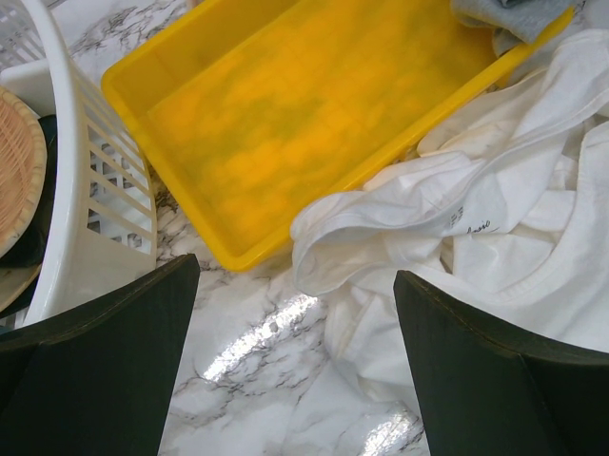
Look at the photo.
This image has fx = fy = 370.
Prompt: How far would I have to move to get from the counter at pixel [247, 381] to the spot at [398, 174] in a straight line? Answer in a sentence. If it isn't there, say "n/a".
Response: From the counter at pixel [247, 381] to the spot at [398, 174] it is 0.223 m.

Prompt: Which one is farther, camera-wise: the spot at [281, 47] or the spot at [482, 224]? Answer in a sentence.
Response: Comparing the spot at [281, 47] with the spot at [482, 224], the object at greater depth is the spot at [281, 47].

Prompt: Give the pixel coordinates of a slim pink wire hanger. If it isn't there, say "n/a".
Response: n/a

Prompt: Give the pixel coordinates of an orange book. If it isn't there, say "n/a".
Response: n/a

